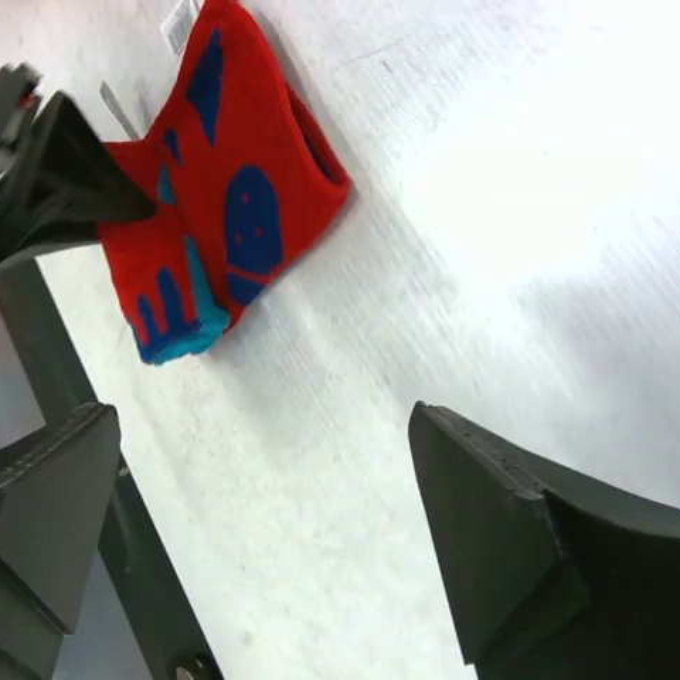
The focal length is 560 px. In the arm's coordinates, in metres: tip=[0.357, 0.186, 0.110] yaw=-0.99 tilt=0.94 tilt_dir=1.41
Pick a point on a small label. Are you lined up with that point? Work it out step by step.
Small label: at (177, 27)
Where the gripper would land if lowered straight down: (446, 332)
Error right in the image ≈ -0.176 m
Error up in the image ≈ 0.137 m
Image right, in the arm's axes = (cos(yaw), sin(yaw)) = (cos(-0.99), sin(-0.99)) = (0.549, -0.836)
Image up, in the arm's axes = (-sin(yaw), cos(yaw)) = (0.836, 0.549)
Move = error right × image right + error up × image up = -0.176 × (0.549, -0.836) + 0.137 × (0.836, 0.549) = (0.018, 0.222) m
Target = tip + move = (0.357, 0.186) + (0.018, 0.222) = (0.375, 0.408) m
Distance to move = √(0.018² + 0.222²) = 0.223 m
Lined up (within 0.02 m)? 0.223 ≥ 0.02, so no
